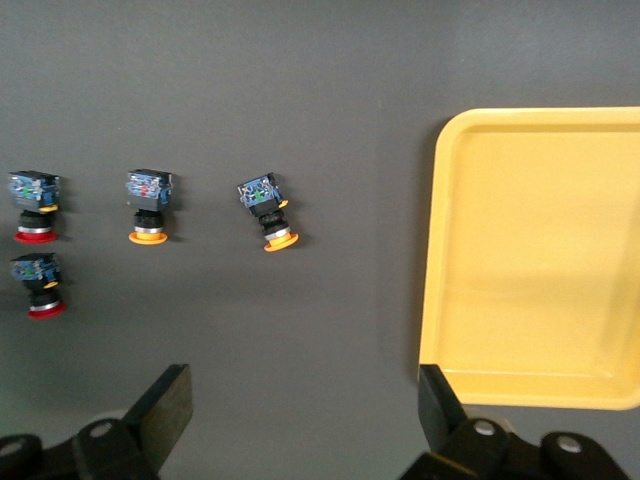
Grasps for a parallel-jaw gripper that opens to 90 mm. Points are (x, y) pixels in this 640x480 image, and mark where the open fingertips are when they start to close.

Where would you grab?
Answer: [[120, 183], [184, 203]]

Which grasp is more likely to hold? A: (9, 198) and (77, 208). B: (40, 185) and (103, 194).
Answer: A

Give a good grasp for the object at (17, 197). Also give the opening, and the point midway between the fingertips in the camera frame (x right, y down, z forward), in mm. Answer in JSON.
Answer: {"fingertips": [[11, 202], [78, 214]], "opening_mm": 83, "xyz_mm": [-328, -39, 451]}

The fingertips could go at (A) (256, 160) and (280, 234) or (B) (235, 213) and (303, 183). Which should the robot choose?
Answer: B

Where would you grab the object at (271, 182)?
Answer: [[251, 218], [299, 198]]

